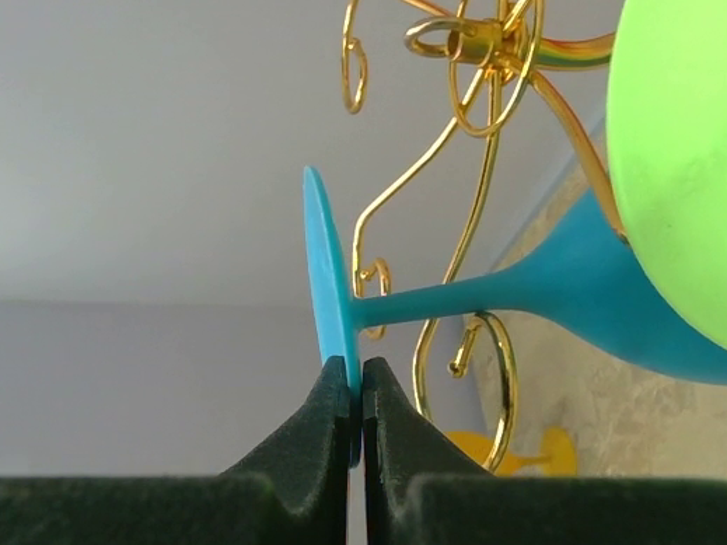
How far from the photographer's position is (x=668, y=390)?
0.531 m

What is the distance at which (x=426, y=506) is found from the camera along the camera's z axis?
33 millimetres

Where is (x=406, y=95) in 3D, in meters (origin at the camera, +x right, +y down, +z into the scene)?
(0.043, -0.175, 0.615)

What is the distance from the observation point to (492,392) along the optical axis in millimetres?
859

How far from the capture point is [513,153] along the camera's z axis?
2.295 ft

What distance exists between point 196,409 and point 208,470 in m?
0.086

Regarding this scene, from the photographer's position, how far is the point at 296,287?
90.3cm

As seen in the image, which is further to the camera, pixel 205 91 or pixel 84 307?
pixel 84 307

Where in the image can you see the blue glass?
(600, 290)

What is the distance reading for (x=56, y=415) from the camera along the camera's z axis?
0.781 metres

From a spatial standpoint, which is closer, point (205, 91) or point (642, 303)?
point (642, 303)

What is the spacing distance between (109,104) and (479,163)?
40.2cm

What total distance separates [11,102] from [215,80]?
19.5 centimetres

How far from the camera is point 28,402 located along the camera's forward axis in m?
0.781

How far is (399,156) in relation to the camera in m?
0.689

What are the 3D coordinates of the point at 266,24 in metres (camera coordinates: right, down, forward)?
(-0.083, -0.214, 0.537)

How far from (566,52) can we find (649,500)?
19.0 centimetres

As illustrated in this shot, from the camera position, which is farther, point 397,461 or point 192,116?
point 192,116
